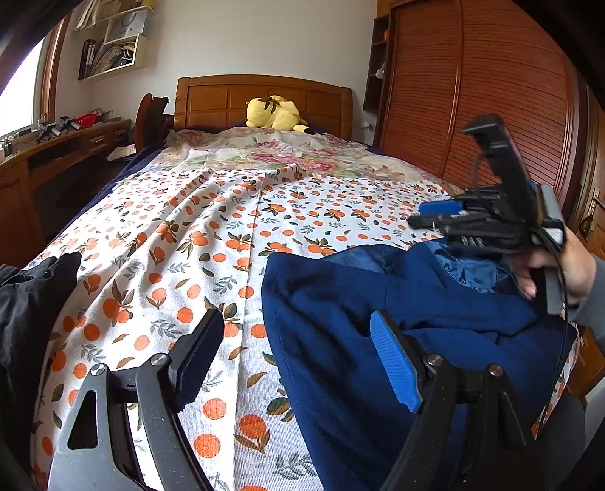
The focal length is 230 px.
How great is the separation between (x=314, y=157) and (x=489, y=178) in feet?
2.761

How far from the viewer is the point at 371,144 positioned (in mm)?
1817

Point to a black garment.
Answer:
(30,302)

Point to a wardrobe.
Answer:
[472,94]

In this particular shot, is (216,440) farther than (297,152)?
No

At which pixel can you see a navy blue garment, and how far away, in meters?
(359, 340), 0.183 meters

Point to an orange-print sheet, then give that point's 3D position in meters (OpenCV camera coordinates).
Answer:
(212,234), at (-0.140, -0.032, 0.365)

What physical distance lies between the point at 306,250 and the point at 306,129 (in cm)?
135.3

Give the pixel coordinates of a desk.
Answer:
(56, 150)

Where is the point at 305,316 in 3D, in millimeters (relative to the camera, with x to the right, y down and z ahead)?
(7, 54, 197)

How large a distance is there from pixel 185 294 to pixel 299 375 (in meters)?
0.175

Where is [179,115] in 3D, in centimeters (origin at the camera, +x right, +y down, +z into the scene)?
(-87.6, -103.1, 134.4)

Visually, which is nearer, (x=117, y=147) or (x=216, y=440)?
(x=216, y=440)

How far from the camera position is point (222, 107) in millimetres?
1417

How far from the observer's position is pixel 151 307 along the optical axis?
226 mm

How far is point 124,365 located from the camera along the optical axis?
15.5 centimetres

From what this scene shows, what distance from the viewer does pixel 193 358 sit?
0.075 metres

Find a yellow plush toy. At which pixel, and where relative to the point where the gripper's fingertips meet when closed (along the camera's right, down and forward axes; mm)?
(273, 113), offset (-160, -991, 1244)

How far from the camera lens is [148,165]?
0.760m

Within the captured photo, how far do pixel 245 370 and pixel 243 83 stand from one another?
1.871 meters

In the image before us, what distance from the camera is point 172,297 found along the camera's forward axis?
247 millimetres

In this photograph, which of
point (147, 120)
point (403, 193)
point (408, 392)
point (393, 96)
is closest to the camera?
point (408, 392)

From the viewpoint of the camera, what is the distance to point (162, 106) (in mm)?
1001
